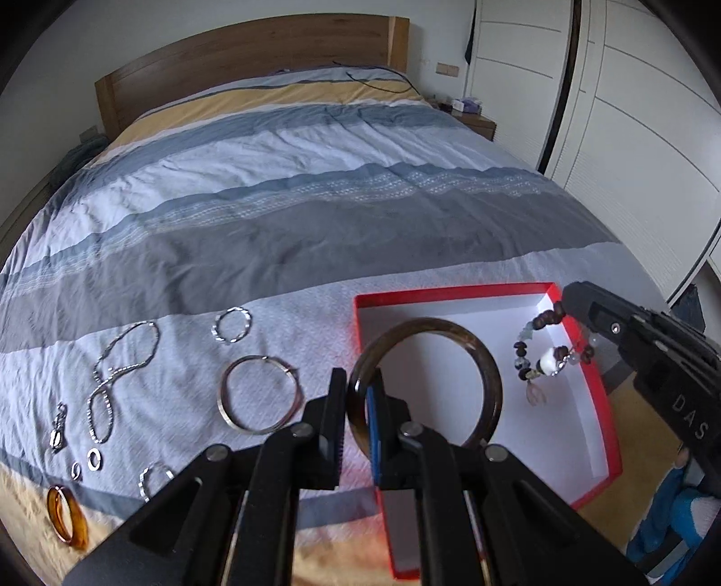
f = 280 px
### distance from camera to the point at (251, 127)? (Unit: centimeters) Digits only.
65.8

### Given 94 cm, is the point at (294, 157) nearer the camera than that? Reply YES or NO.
YES.

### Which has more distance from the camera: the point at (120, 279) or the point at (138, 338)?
point at (120, 279)

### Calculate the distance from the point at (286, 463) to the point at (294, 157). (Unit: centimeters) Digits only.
53.4

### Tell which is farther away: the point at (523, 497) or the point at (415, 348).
point at (415, 348)

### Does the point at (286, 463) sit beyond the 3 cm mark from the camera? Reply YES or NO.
YES.

